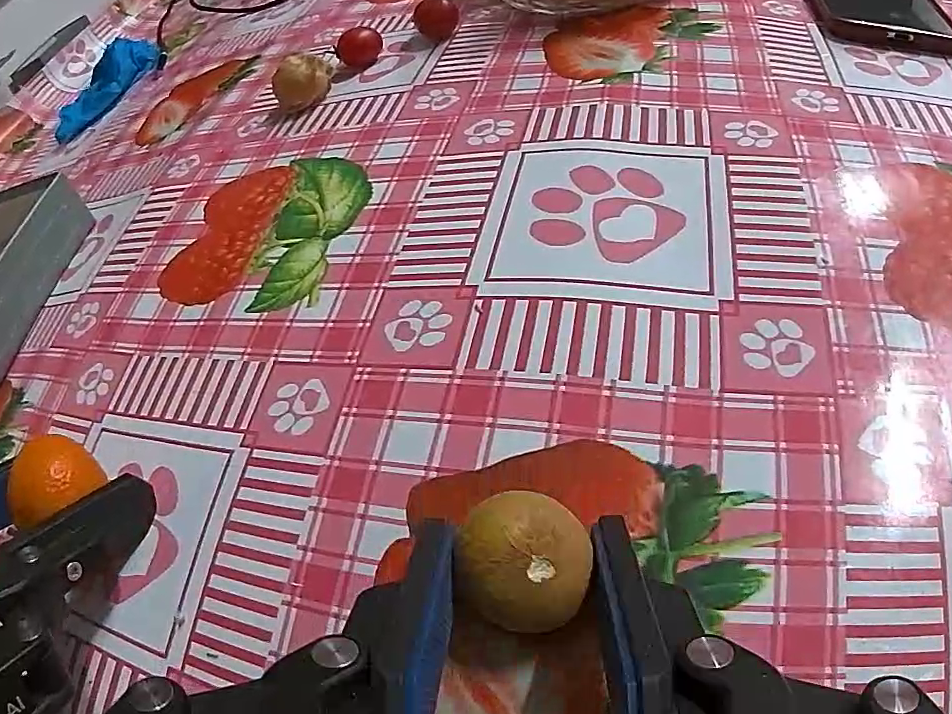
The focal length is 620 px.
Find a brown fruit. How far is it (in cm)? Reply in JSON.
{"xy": [525, 557], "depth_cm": 10.1}
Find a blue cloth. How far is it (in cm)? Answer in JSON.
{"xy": [125, 60], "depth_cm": 34.6}
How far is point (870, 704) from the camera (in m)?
0.06
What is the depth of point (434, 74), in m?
0.25
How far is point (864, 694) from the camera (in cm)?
6.3
